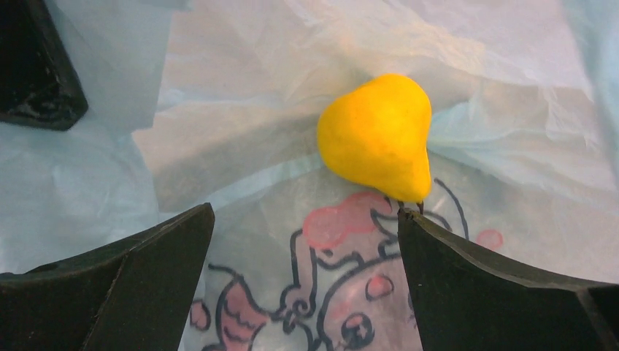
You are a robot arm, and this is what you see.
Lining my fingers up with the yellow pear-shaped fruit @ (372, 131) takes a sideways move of 38 millimeters to the right.
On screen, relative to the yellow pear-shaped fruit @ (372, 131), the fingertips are lower.
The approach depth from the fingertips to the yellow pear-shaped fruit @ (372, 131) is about 51 millimeters.
